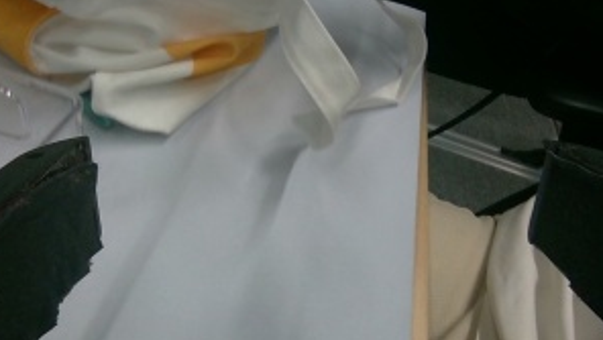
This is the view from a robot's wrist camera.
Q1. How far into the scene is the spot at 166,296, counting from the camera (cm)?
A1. Around 21.6 cm.

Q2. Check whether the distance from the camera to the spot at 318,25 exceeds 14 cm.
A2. Yes.

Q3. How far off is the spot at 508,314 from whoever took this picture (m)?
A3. Looks like 0.302 m.

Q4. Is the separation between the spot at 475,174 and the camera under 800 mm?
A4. No.

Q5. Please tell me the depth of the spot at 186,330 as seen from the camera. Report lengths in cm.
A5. I'd say 20.8 cm.

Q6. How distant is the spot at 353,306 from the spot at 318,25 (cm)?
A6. The distance is about 14.4 cm.

